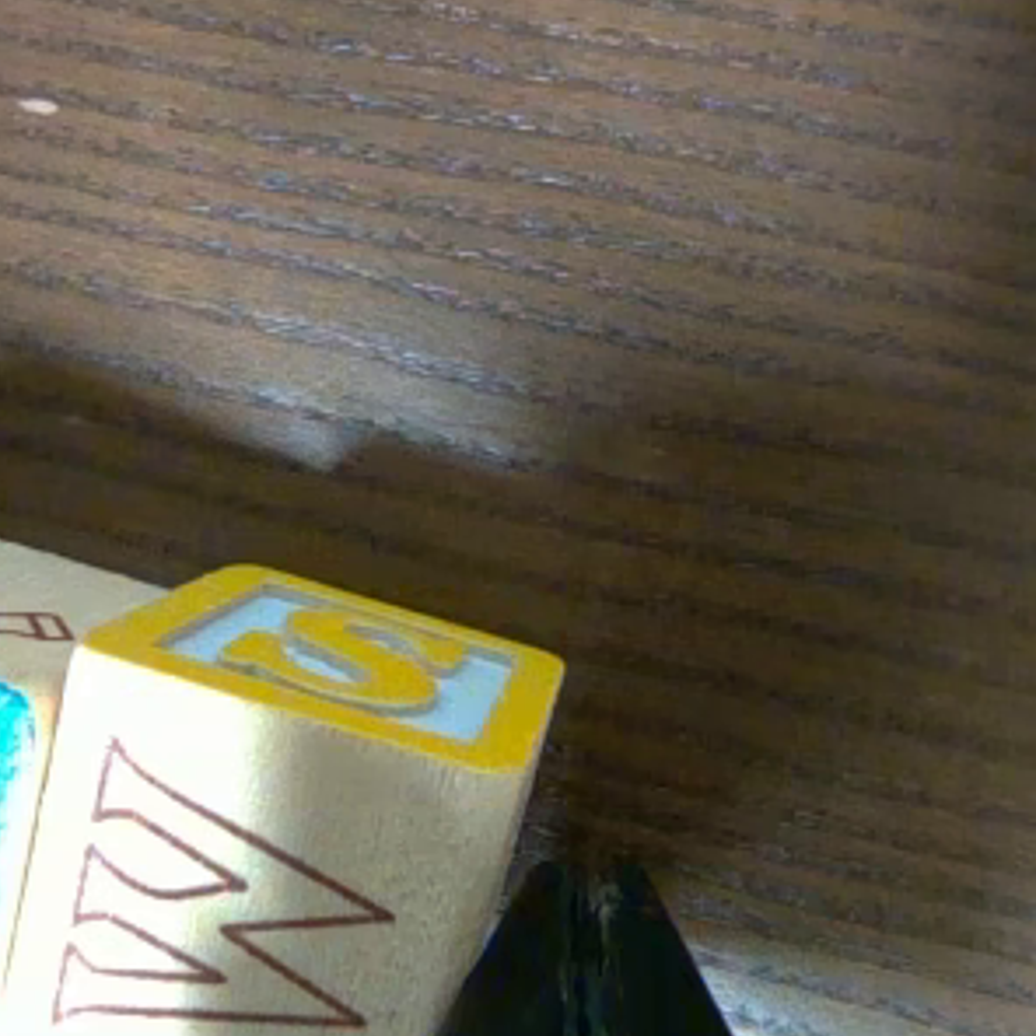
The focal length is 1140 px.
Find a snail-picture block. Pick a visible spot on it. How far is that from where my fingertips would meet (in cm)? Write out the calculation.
Where the fingertips would meet: pixel (554, 954), depth ≈ 9.5 cm
Snail-picture block: pixel (299, 740), depth ≈ 7.2 cm
Ahead = object depth − fingertip depth = 7.2 − 9.5 = -2.3 cm
Right of the fingertips ≈ -1.6 cm
Down from the fingertips ≈ -2.2 cm
Total distance = √(ahead² + right² + down²) = √((-2.3)² + (-1.6)² + (-2.2)²) = 3.6 cm
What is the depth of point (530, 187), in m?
0.092
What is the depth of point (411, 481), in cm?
9.7
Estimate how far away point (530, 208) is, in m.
0.092
